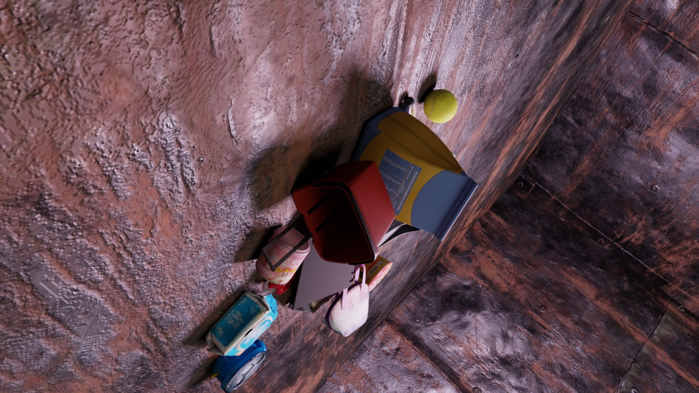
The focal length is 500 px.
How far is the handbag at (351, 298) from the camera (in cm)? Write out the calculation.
Edge pixels: (364, 264), (326, 324)
Actual span ≈ 16.0 cm
Span in the image = √((364 − 326)² + (324 − 264)²) = 71 px
Depth = focal length × actual span / span in the image = 500 × 16.0 / 71 = 112.7 cm
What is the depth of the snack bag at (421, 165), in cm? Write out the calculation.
Edge pixels: (369, 119), (454, 222)
Actual span ≈ 23.2 cm
Span in the image = √((454 − 369)² + (222 − 119)²) = 134 px
Depth = focal length × actual span / span in the image = 500 × 23.2 / 134 = 86.6 cm
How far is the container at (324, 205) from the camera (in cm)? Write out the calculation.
Edge pixels: (263, 247), (378, 246)
Actual span ≈ 17.9 cm
Span in the image = √((378 − 263)² + (247 − 246)²) = 115 px
Depth = focal length × actual span / span in the image = 500 × 17.9 / 115 = 77.8 cm
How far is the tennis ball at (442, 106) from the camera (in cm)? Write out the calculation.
Edge pixels: (423, 106), (457, 106)
Actual span ≈ 6.7 cm
Span in the image = 457 − 423 = 34 px
Depth = focal length × actual span / span in the image = 500 × 6.7 / 34 = 98.5 cm
